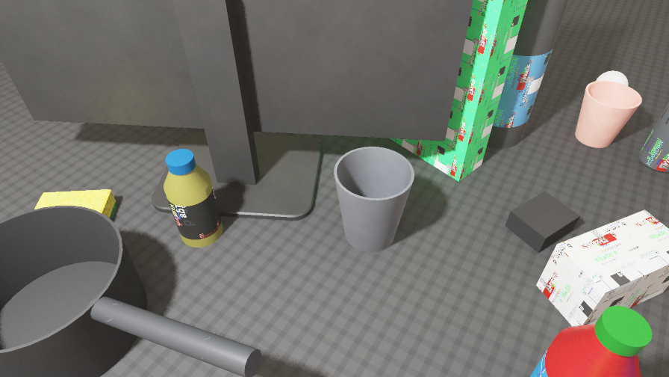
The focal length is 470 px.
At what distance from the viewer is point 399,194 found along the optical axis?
0.50m

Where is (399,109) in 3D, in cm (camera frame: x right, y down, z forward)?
(8.0, -9.7, 57.3)

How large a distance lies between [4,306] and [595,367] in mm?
579

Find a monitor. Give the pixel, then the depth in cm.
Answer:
(242,79), 54.8 cm

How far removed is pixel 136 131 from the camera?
29.71 inches

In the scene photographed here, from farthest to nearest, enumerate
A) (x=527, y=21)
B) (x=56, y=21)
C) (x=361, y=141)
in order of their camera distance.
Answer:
(x=361, y=141), (x=527, y=21), (x=56, y=21)

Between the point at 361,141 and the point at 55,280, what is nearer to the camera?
the point at 55,280

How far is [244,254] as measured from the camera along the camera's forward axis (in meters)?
0.57

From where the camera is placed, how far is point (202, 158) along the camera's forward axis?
2.262 feet

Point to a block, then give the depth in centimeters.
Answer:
[541, 221], 57.1 centimeters

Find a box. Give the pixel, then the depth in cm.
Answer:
(608, 268), 46.2 cm

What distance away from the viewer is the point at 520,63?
0.62 meters

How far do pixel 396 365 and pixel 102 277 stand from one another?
0.35m

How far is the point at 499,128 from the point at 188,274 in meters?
0.48

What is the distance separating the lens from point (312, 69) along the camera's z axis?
54.5 cm

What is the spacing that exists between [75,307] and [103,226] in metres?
0.10

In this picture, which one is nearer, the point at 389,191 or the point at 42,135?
the point at 389,191

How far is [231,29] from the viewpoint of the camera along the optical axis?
49.7 cm

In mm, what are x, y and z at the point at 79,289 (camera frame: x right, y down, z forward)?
(-291, 116, 532)

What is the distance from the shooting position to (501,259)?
0.56m

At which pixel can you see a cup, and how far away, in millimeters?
[602,117], 675 millimeters
